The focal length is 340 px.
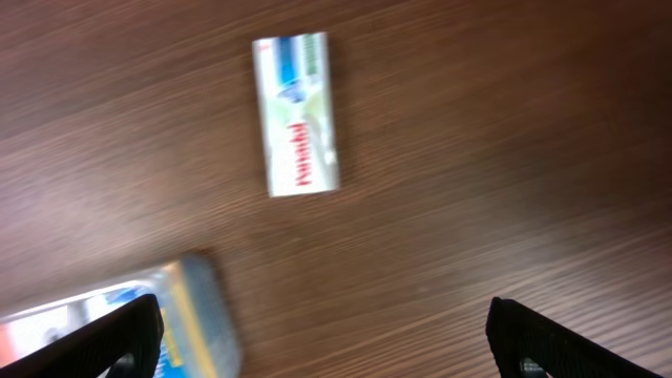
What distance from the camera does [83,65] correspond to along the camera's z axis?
0.277m

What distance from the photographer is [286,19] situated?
10.93 inches

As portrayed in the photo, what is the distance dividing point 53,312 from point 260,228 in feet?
0.565

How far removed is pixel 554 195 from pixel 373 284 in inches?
6.87

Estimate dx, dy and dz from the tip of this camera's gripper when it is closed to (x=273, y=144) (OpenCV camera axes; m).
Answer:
(-0.045, -0.068, 0.166)

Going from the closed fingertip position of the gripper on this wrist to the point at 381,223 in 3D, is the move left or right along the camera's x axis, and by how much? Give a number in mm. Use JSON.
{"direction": "right", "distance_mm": 42}

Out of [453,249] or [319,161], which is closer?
[319,161]

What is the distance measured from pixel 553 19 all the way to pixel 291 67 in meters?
0.224

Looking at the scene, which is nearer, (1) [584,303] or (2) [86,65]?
(2) [86,65]

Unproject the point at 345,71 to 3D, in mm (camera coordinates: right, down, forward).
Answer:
(11, -96, 281)

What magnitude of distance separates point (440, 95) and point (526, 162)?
9.4 centimetres

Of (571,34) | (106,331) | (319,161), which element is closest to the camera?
(106,331)

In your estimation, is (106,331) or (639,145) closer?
(106,331)

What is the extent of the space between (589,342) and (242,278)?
0.861ft

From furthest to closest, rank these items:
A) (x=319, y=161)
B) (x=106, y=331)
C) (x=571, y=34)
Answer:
(x=571, y=34)
(x=319, y=161)
(x=106, y=331)

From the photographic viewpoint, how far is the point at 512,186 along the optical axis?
29.0 centimetres

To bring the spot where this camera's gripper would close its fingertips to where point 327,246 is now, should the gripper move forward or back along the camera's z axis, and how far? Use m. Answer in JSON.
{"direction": "forward", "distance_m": 0.196}

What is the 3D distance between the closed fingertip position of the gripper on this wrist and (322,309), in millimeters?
211

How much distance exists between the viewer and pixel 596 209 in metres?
0.293

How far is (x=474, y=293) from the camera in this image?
0.296m

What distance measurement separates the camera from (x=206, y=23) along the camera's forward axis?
0.277 meters

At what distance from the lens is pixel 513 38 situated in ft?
0.927

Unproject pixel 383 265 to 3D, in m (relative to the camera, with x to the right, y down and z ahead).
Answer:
(0.044, 0.066, 0.292)

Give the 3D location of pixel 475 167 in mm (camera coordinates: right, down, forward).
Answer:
(121, -17, 289)

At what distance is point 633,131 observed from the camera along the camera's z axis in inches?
11.41

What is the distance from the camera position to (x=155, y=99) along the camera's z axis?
28.0cm

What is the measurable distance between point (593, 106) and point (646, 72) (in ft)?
0.171
